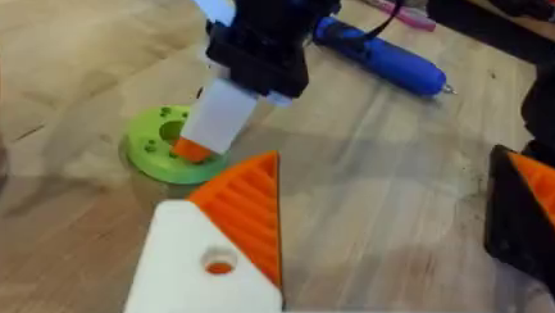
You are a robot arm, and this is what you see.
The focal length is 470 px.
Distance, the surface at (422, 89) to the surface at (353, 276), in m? around 0.344m
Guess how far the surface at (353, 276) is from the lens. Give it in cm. around 35.9cm
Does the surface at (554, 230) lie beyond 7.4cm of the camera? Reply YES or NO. YES
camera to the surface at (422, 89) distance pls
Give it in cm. around 61.9cm
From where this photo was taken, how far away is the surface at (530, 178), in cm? around 14.9cm
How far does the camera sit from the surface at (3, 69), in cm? around 42.9cm
